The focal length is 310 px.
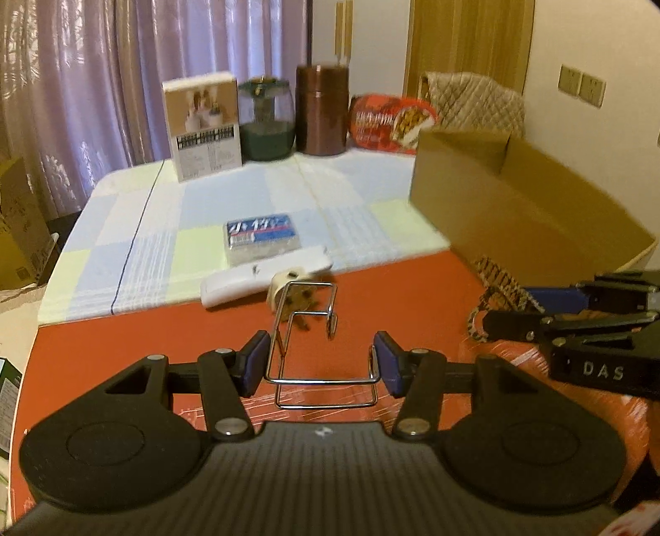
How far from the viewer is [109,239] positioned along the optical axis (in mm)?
392

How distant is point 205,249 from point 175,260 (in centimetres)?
4.2

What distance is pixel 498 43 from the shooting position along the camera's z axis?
2.125 ft

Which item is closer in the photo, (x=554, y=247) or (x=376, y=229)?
(x=554, y=247)

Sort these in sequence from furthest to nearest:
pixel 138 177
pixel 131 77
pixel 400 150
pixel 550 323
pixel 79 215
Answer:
pixel 79 215 > pixel 131 77 > pixel 400 150 > pixel 138 177 > pixel 550 323

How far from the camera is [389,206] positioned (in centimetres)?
48.2

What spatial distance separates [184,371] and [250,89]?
0.549 metres

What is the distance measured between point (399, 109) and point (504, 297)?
550mm

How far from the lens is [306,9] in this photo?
3.399 feet

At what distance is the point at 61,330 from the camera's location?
0.266 m

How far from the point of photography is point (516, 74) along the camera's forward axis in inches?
29.05

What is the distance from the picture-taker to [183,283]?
1.112 ft

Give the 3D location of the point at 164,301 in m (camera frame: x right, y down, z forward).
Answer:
(-0.186, 0.038, 0.317)

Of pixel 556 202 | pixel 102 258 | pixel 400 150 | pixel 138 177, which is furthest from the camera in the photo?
pixel 400 150

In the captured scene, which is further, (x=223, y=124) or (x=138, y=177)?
(x=138, y=177)

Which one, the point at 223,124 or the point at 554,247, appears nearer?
the point at 554,247

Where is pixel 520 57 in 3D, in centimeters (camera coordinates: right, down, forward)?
(62.1, -67.6, 69.6)

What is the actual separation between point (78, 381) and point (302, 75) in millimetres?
607

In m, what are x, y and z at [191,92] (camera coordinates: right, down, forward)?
(-0.233, -0.296, 0.431)

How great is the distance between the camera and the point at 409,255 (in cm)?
39.5

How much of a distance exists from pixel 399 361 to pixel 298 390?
0.546ft

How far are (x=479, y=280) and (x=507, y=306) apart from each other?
194mm

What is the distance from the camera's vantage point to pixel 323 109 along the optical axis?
55.9 centimetres
